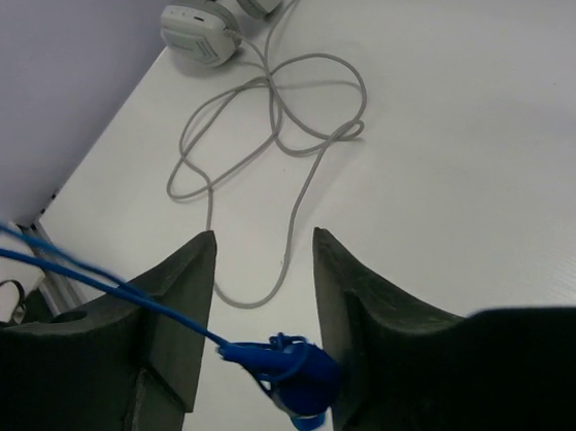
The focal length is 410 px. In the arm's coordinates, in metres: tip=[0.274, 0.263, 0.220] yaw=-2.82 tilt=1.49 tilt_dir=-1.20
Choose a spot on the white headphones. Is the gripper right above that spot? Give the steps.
White headphones: at (197, 25)
Spot straight below the gripper: (410, 348)
Error right in the image ≈ -0.158 m
Error up in the image ≈ 0.372 m
Image right, in the arm's axes = (cos(yaw), sin(yaw)) = (cos(-2.82), sin(-2.82)) = (-0.949, -0.316)
Image up, in the arm's axes = (-sin(yaw), cos(yaw)) = (0.316, -0.949)
Move = error right * image right + error up * image up = -0.158 * (-0.949, -0.316) + 0.372 * (0.316, -0.949) = (0.267, -0.303) m
Goal = tip + move = (0.274, 0.263) + (0.267, -0.303) = (0.541, -0.040) m
Distance to move = sqrt(0.267^2 + (-0.303)^2) = 0.404 m
Lined up (within 0.02 m)? 0.404 >= 0.02, so no
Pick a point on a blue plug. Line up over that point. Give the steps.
Blue plug: at (295, 373)
Spot straight below the gripper: (410, 348)
Error right in the image ≈ 0.021 m (measured in the arm's xy plane; from this camera angle, the point appears left of the landing spot)
Error up in the image ≈ -0.050 m
Image right, in the arm's axes = (cos(yaw), sin(yaw)) = (cos(-2.82), sin(-2.82)) = (-0.949, -0.316)
Image up, in the arm's axes = (-sin(yaw), cos(yaw)) = (0.316, -0.949)
Move = error right * image right + error up * image up = 0.021 * (-0.949, -0.316) + (-0.050) * (0.316, -0.949) = (-0.036, 0.041) m
Goal = tip + move = (0.274, 0.263) + (-0.036, 0.041) = (0.238, 0.304) m
Distance to move = sqrt((-0.036)^2 + 0.041^2) = 0.055 m
Lined up to begin with (within 0.02 m)? 0.055 >= 0.02, so no
